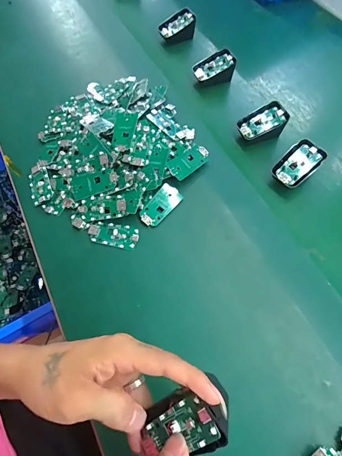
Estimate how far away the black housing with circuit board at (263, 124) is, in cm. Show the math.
Edges: (240, 136), (287, 112)
True size ≈ 8.0 cm
Size in the image = √((287 - 240)² + (136 - 112)²) = 53 px
Focal length ≈ 310 px
Distance = focal length × true size / size in the image = 310 × 8.0 / 53 = 46.8 cm
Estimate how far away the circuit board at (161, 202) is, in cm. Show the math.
Edges: (176, 188), (144, 223)
True size ≈ 6.3 cm
Size in the image = √((176 - 144)² + (223 - 188)²) = 47 px
Distance = focal length × true size / size in the image = 310 × 6.3 / 47 = 41.6 cm
